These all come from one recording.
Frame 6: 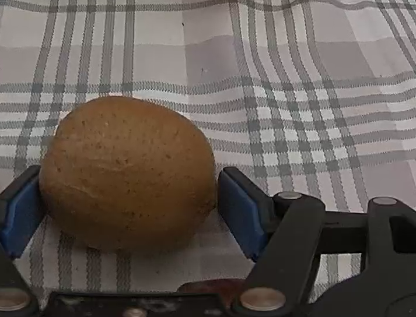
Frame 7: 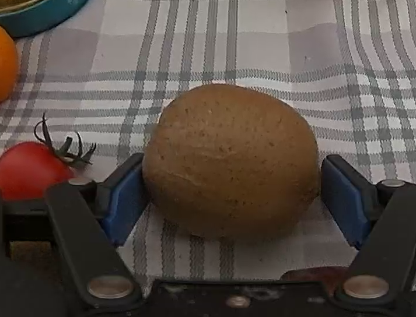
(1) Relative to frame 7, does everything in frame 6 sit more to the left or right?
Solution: left
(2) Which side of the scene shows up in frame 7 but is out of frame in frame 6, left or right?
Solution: left
